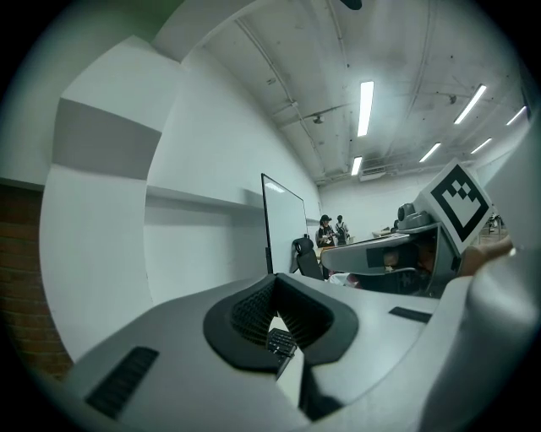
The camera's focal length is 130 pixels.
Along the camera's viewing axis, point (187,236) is 26.3 in out.
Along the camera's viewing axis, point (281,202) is 47.9 in out.
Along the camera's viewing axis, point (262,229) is 53.1 in out.
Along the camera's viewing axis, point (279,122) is 76.1 in out.
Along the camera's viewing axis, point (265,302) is 3.4 in out.
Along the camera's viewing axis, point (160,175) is 17.5 in out.
